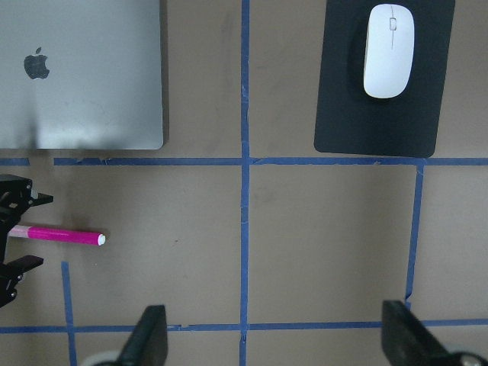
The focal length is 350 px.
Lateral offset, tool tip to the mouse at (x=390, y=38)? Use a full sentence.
The arm's lateral step to align the jaws with the mouse at (x=390, y=38) is 163 millimeters to the right.
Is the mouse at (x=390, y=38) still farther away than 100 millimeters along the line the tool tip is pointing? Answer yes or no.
yes
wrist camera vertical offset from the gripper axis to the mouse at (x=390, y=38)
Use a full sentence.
The up/down move of the end effector in its own frame that lines it up with the mouse at (x=390, y=38) is 202 millimeters up.
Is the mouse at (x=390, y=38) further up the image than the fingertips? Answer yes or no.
Yes.
